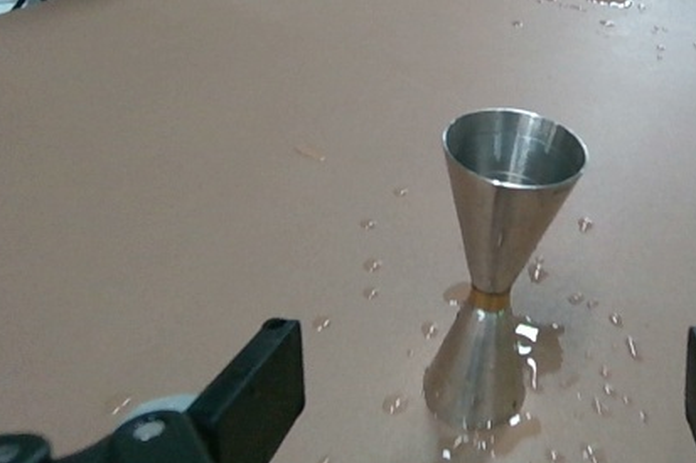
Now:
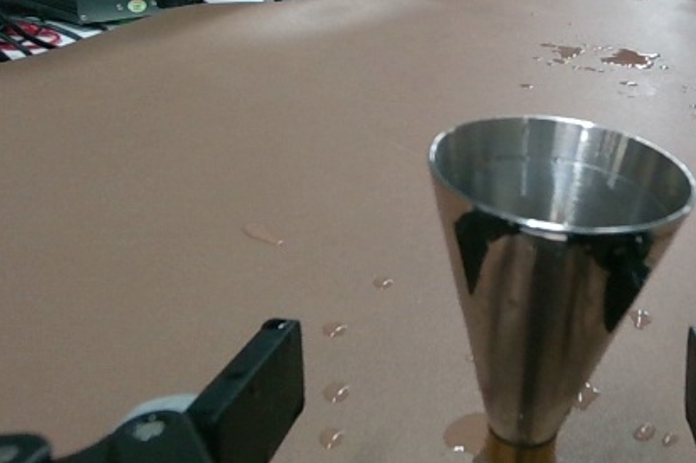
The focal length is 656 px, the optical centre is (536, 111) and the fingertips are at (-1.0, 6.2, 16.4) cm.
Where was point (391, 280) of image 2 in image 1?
[406, 190]
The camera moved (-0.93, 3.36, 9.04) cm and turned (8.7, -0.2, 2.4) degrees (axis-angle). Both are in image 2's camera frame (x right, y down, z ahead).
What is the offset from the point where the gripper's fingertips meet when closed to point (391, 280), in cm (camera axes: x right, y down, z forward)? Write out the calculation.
Match in image 1: (406, 190)
Lens distortion: small
With the camera's turn undone = (406, 190) rotated by (-8.7, 0.2, -2.4) degrees = (410, 299)
Shift in x = 410 - 391 = 19 px
Pixels from centre = 410 - 536 = -126 px
Depth = (focal length * move right - pixels from centre * move ahead) / shift = (656 * (-0.93) - (-126) * 9.04) / 19 = (-610.08 - (-1139.04)) / 19 = 528.96 / 19 = 27.8 cm
Right of the camera = (x - centre x) * depth / focal length = (391 - 536) * 27.8 / 656 = -6.1 cm
Down from the camera = (y - centre y) * depth / focal length = (280 - 111) * 27.8 / 656 = 7.2 cm
From the fingertips = (right, down, depth) - fingertips = (-6.1, 7.2, 27.8) - (-1.0, 6.2, 16.4) = (-5.1, 1.0, 11.4) cm
Would the fingertips close on that exact spot? no
